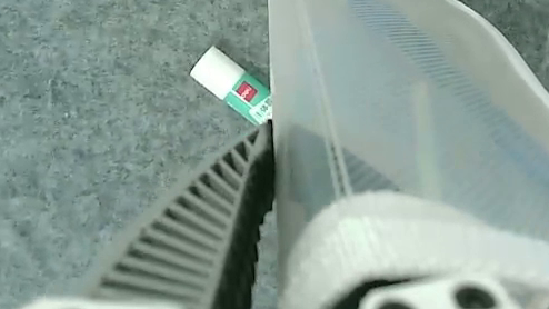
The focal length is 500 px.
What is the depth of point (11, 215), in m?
0.26
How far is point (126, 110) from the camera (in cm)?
26.5
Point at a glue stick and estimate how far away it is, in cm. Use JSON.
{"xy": [232, 87], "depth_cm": 25.4}
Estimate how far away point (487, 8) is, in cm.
28.4
